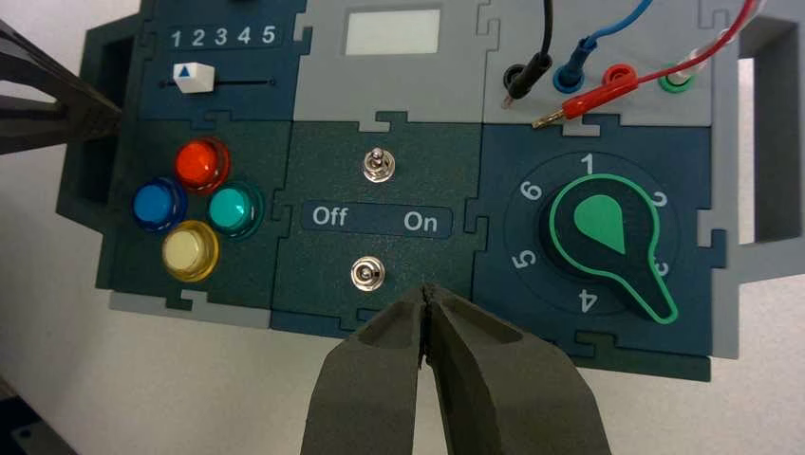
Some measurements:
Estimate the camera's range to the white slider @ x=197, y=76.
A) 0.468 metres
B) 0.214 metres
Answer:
B) 0.214 metres
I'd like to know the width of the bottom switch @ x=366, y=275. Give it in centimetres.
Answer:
1.7 centimetres
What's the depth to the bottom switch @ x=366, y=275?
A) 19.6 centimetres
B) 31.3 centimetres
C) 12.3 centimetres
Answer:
A) 19.6 centimetres
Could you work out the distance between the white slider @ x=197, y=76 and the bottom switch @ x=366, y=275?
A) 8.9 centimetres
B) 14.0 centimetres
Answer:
B) 14.0 centimetres
